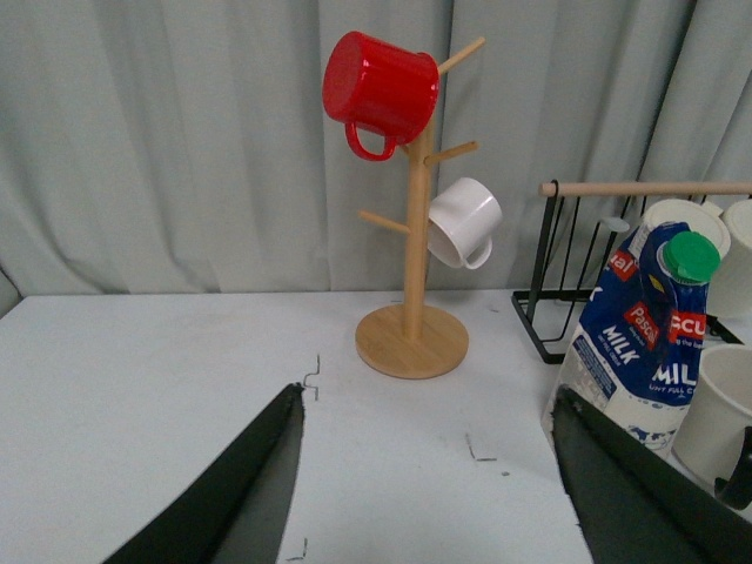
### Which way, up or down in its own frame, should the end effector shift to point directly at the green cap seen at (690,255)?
down

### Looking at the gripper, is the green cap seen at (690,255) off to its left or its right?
right

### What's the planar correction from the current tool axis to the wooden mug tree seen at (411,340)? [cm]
3.1 cm to the right, then 23.4 cm down

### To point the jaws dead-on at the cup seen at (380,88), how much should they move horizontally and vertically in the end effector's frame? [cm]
0.5 cm to the left, then 2.6 cm up

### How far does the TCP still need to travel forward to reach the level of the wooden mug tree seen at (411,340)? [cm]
33.8 cm

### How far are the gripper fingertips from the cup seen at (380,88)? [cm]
29.0 cm

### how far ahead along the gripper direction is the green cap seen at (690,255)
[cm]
17.0 cm

